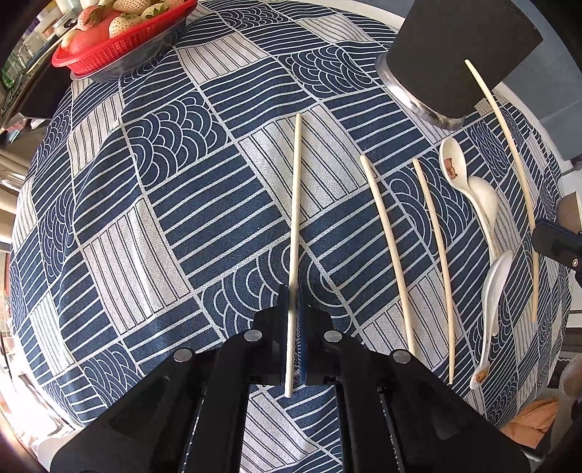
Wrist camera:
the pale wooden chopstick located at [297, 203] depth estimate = 13.9cm
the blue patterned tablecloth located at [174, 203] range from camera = 13.2cm
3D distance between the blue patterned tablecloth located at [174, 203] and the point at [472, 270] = 23.7cm
